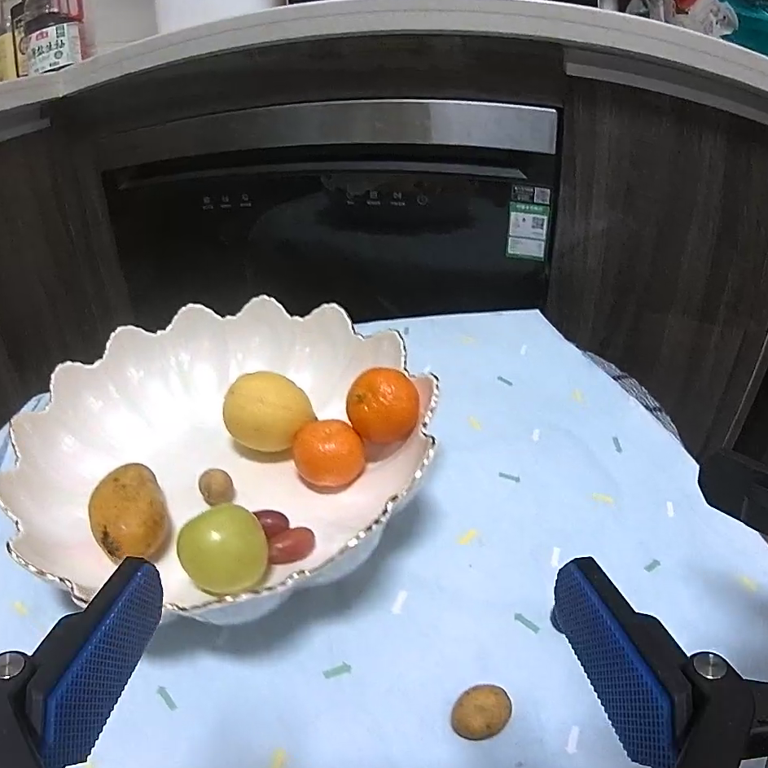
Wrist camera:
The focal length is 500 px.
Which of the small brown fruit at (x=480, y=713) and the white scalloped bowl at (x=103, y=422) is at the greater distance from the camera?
Farther: the white scalloped bowl
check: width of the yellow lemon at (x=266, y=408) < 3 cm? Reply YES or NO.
NO
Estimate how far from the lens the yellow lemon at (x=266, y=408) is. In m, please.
Maybe 0.311 m.
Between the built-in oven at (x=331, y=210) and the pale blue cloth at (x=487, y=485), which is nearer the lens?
The pale blue cloth, it seems.
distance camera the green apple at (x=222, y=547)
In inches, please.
It's about 9.2 in away.
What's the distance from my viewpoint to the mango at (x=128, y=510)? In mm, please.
I'd estimate 258 mm.
